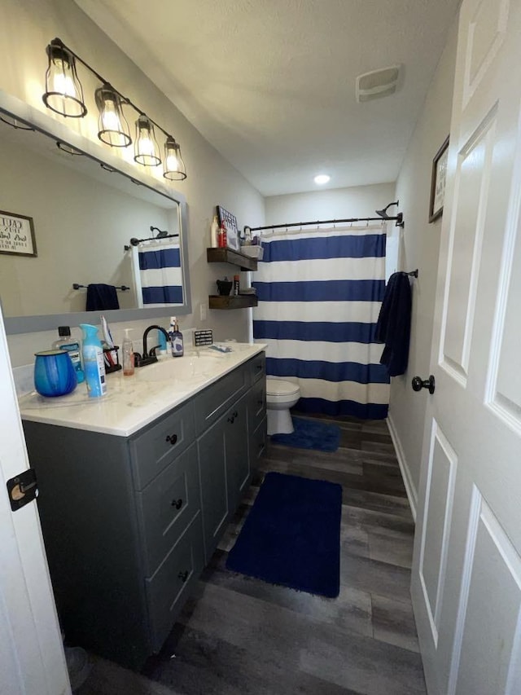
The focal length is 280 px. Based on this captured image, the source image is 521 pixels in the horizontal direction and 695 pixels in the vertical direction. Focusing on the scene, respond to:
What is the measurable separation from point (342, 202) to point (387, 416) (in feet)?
7.42

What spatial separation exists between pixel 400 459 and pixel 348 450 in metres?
0.38

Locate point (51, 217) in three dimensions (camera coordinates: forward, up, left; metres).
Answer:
(1.08, 0.50, 0.80)

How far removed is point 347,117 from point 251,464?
91.3 inches

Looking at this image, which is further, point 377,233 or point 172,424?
point 377,233

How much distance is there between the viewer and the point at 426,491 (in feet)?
3.40

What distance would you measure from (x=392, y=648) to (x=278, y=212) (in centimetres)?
343

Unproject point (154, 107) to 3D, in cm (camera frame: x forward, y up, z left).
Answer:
(155, 132, 58)

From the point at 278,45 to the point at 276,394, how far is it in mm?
2076

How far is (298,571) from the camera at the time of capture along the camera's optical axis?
51.7 inches

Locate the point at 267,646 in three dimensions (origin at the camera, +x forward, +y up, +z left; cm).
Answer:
(104, -110, -3)

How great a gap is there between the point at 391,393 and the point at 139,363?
230cm

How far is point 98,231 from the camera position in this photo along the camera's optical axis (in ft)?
4.18

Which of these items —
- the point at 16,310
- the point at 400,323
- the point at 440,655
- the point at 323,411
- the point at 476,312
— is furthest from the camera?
the point at 323,411

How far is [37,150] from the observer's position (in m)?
1.02

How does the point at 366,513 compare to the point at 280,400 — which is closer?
the point at 366,513

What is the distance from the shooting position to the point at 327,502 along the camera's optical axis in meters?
1.73

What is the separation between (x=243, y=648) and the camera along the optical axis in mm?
1036

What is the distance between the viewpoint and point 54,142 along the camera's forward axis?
41.8 inches

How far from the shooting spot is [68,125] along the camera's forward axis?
111cm

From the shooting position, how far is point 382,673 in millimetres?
959

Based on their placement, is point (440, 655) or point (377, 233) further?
point (377, 233)

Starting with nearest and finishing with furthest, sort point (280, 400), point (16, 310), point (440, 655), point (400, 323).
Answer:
1. point (440, 655)
2. point (16, 310)
3. point (400, 323)
4. point (280, 400)
